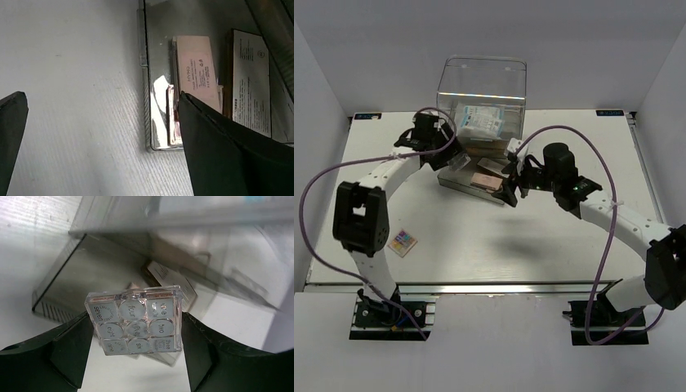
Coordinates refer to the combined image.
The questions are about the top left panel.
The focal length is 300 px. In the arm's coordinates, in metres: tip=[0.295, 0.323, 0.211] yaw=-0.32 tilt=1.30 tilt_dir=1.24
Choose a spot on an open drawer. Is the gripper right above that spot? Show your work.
Open drawer: pixel (142, 44)
Where the gripper would land: (101, 151)
Error right in the picture ≈ 0.049 m
Error up in the picture ≈ 0.131 m
Picture right, in the arm's axes = (cos(yaw), sin(yaw)) = (cos(-0.32), sin(-0.32)) = (0.949, -0.315)
Picture up, in the arm's axes = (-sin(yaw), cos(yaw)) = (0.315, 0.949)
Move = error right × picture right + error up × picture up = 0.049 × (0.949, -0.315) + 0.131 × (0.315, 0.949) = (0.088, 0.109) m
New position = tip + move = (0.295, 0.323) + (0.088, 0.109) = (0.383, 0.432) m
Distance to move = √(0.088² + 0.109²) = 0.140 m
Lined up (within 0.02 m)? 0.140 ≥ 0.02, so no
